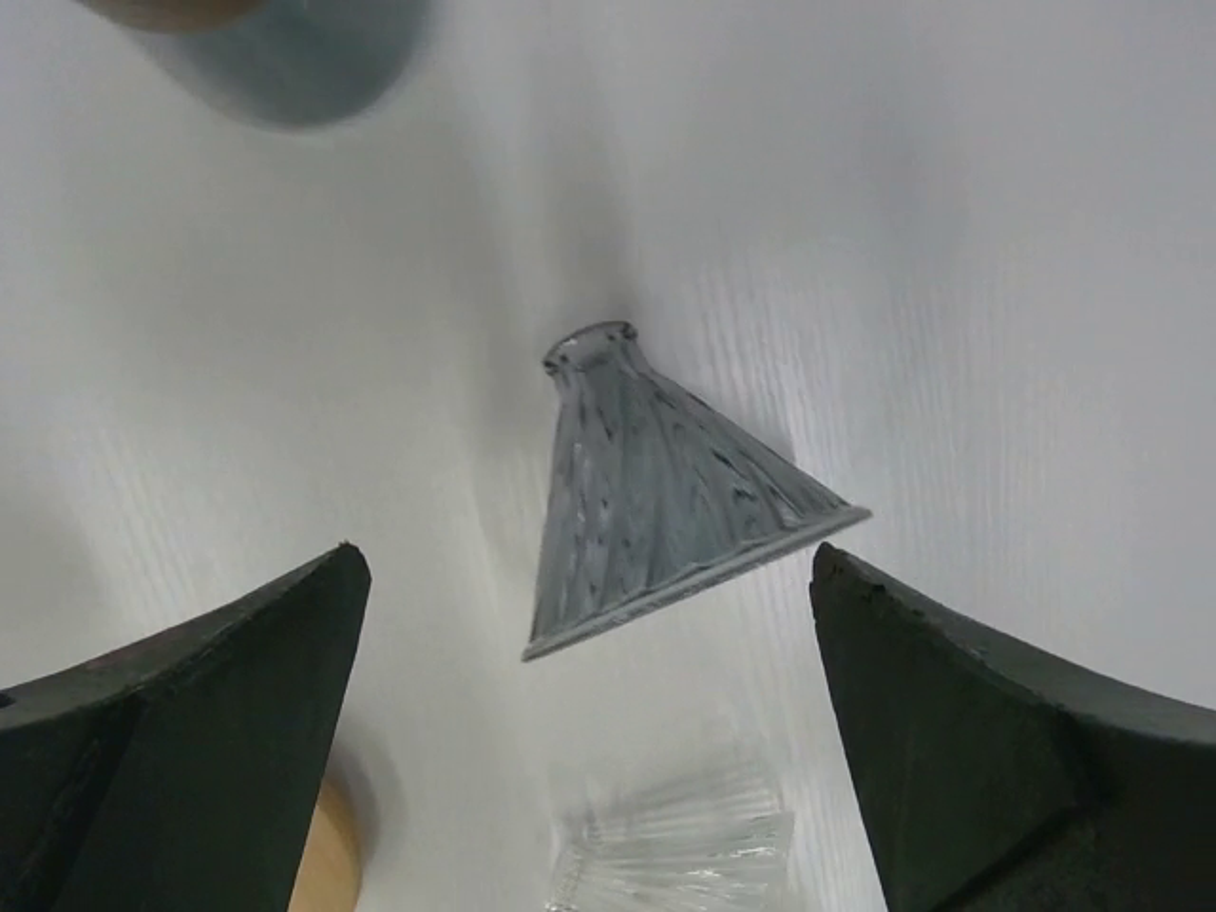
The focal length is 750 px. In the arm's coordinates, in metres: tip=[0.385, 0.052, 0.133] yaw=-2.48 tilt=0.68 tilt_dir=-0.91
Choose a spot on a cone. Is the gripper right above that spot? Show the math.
Cone: at (631, 460)
Where the gripper would land: (592, 461)
Error right in the picture ≈ 0.013 m
Error up in the picture ≈ 0.001 m
Picture right, in the arm's axes = (cos(yaw), sin(yaw)) = (cos(-2.48), sin(-2.48)) = (-0.789, -0.614)
Picture up, in the arm's axes = (-sin(yaw), cos(yaw)) = (0.614, -0.789)
Move = error right × picture right + error up × picture up = 0.013 × (-0.789, -0.614) + 0.001 × (0.614, -0.789) = (-0.010, -0.009) m
New position = tip + move = (0.385, 0.052) + (-0.010, -0.009) = (0.375, 0.043) m
Length of the move = √((-0.010)² + (-0.009)²) = 0.013 m
Lined up (within 0.02 m)? 0.013 < 0.02, so yes
